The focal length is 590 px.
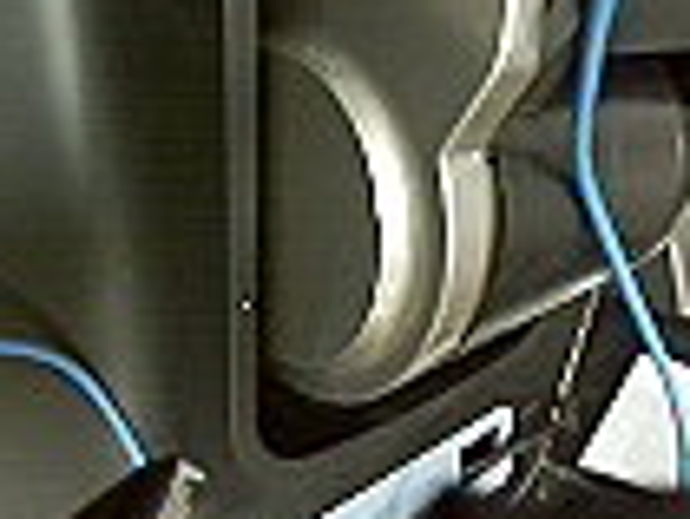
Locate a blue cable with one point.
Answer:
[594, 180]

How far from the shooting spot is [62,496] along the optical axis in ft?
0.593

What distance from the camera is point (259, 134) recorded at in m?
0.173

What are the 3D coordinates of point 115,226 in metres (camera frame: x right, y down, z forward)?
(-0.072, -0.010, 0.176)

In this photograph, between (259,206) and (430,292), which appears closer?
(430,292)

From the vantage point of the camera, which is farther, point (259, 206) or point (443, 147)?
point (259, 206)

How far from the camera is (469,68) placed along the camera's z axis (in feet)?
0.447

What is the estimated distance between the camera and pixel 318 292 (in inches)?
6.72

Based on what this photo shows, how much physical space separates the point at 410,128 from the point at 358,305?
0.048 m

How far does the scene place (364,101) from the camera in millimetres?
148

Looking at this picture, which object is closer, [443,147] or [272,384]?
[443,147]

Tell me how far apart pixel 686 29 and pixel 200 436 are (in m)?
0.193

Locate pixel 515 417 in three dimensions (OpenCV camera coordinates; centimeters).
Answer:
(10.6, 10.0, 39.3)

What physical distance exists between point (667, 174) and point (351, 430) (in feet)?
0.496

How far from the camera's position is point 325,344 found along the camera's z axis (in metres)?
0.173

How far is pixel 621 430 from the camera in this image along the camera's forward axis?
34.78 inches

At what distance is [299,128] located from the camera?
16.2cm

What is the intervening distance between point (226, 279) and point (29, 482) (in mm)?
90
